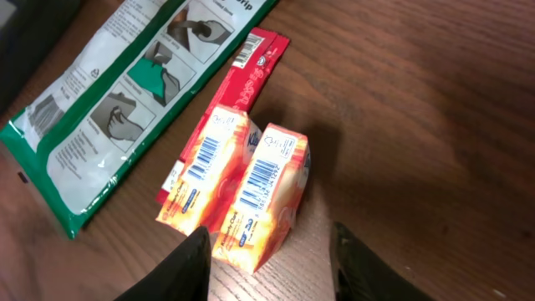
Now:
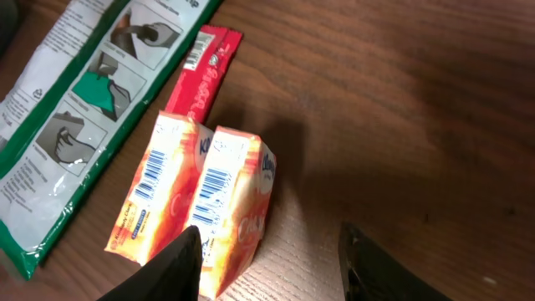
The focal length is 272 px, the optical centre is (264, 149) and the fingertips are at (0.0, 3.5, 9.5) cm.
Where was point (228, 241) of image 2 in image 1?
[269, 226]
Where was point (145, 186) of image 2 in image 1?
[198, 168]
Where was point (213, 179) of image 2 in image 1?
[261, 169]
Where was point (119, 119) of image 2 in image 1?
[167, 105]
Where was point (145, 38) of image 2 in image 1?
[199, 33]
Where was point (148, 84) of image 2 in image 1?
[197, 76]
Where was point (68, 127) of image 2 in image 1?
[120, 107]
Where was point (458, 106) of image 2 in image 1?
[488, 130]
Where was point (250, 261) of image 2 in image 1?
[278, 247]
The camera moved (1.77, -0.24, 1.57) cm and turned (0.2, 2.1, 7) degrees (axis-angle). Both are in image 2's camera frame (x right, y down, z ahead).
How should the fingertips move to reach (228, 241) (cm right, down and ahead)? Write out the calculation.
In image 1: (269, 226)
Lens distortion: small
Without the rotation = (269, 226) rotated by (-0.2, -2.1, -7) degrees = (268, 226)
Parallax in x = 268 − 228 = 40 px
Pixels from centre = 268 − 264 = 4 px
Depth = (focal length × move right − pixels from centre × move ahead) / parallax = (272 × 1.77 − 4 × 1.57) / 40 = (481.44 − 6.28) / 40 = 475.16 / 40 = 11.9 cm
Right of the camera = (x − centre x) × depth / focal length = (228 − 264) × 11.9 / 272 = -1.6 cm
Down from the camera = (y − centre y) × depth / focal length = (241 − 149) × 11.9 / 272 = 4.0 cm
From the fingertips = (right, down, depth) − fingertips = (-1.6, 4.0, 11.9) − (0.0, 3.5, 9.5) = (-1.6, 0.5, 2.4) cm
Between the fingers? no
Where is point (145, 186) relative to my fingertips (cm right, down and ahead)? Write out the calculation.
In image 1: (198, 168)
Lens distortion: small
Without the rotation = (198, 168) rotated by (-0.2, -2.1, -7) degrees = (190, 178)
Parallax in x = 190 − 145 = 45 px
Pixels from centre = 190 − 264 = -74 px
Depth = (focal length × move right − pixels from centre × move ahead) / parallax = (272 × 1.77 − (-74) × 1.57) / 45 = (481.44 − (-116.18)) / 45 = 597.62 / 45 = 13.3 cm
Right of the camera = (x − centre x) × depth / focal length = (145 − 264) × 13.3 / 272 = -5.8 cm
Down from the camera = (y − centre y) × depth / focal length = (186 − 149) × 13.3 / 272 = 1.8 cm
From the fingertips = (right, down, depth) − fingertips = (-5.8, 1.8, 13.3) − (0.0, 3.5, 9.5) = (-5.8, -1.7, 3.8) cm
Between the fingers? no
